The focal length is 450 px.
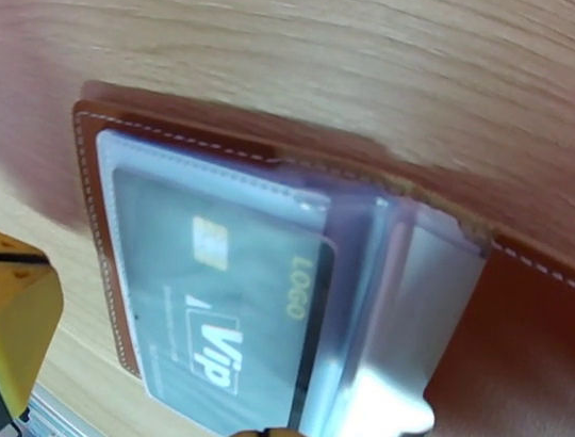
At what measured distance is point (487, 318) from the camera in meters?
0.084

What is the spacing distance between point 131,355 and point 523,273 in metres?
0.137

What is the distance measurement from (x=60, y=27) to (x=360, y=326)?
104mm

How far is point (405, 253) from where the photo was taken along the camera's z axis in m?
0.082

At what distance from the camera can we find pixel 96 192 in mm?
120

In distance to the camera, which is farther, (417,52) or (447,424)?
(447,424)

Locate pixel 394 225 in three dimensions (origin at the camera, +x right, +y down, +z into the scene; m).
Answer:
(0.020, 0.001, 0.081)

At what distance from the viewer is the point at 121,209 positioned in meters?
0.106

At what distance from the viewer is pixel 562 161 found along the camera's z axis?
65 millimetres

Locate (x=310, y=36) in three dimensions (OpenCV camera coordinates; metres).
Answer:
(0.004, -0.032, 0.075)

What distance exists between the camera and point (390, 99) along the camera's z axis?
0.074 m

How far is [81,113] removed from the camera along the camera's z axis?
0.355ft

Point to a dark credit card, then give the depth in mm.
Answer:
[228, 313], 102 mm

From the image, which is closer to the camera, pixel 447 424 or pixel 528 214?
pixel 528 214

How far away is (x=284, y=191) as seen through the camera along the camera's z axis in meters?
0.082

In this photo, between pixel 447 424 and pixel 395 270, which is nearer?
pixel 395 270

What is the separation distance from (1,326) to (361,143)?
0.285ft

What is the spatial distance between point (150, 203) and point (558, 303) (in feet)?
0.298
